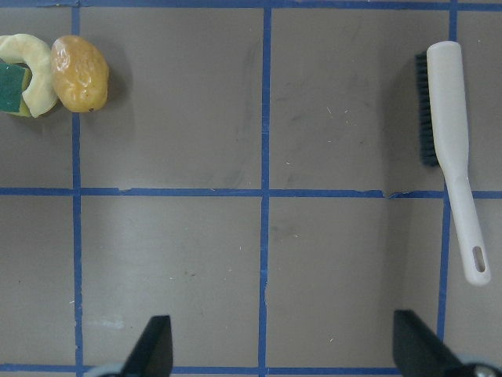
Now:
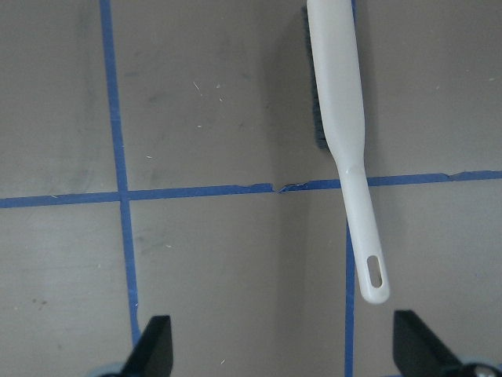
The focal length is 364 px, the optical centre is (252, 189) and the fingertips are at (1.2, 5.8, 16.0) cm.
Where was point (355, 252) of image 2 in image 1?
[460, 243]
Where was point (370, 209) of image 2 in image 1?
[474, 211]
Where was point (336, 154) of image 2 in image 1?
[444, 166]
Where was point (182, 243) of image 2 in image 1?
[307, 234]
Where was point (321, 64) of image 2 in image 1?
[437, 96]
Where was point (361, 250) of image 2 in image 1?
[467, 241]
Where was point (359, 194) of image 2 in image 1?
[465, 198]
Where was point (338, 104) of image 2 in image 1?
[449, 127]
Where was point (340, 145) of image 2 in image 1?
[449, 159]
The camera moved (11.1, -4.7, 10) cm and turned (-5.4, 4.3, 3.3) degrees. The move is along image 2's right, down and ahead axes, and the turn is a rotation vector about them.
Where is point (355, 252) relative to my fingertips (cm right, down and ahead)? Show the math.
Same point in image 1: (460, 243)
Lens distortion: small
Without the rotation = (460, 243) rotated by (5.4, -4.3, -3.3) degrees = (425, 196)
Shift in x = 425 - 355 = 70 px
Pixels from centre = 425 - 252 = 173 px
Depth = (focal length · move right - pixels from centre · move ahead) / shift = (364 · 11.1 - 173 · 10) / 70 = (4040.4 - 1730) / 70 = 2310.4 / 70 = 33.0 cm
Right of the camera = (x - centre x) · depth / focal length = (355 - 252) · 33.0 / 364 = 9.3 cm
Down from the camera = (y - centre y) · depth / focal length = (252 - 189) · 33.0 / 364 = 5.7 cm
From the fingertips = (right, down, depth) - fingertips = (9.3, 5.7, 33.0) - (1.2, 5.8, 16.0) = (8.1, -0.1, 17.0) cm
Is that point where the fingertips would close? no
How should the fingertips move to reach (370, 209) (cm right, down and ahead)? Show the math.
Same point in image 1: (474, 211)
Lens distortion: small
Without the rotation = (474, 211) rotated by (5.4, -4.3, -3.3) degrees = (438, 165)
Shift in x = 438 - 370 = 68 px
Pixels from centre = 438 - 252 = 186 px
Depth = (focal length · move right - pixels from centre · move ahead) / shift = (364 · 11.1 - 186 · 10) / 68 = (4040.4 - 1860) / 68 = 2180.4 / 68 = 32.1 cm
Right of the camera = (x - centre x) · depth / focal length = (370 - 252) · 32.1 / 364 = 10.4 cm
Down from the camera = (y - centre y) · depth / focal length = (209 - 189) · 32.1 / 364 = 1.8 cm
From the fingertips = (right, down, depth) - fingertips = (10.4, 1.8, 32.1) - (1.2, 5.8, 16.0) = (9.2, -4.0, 16.1) cm
Is that point where the fingertips would close? no
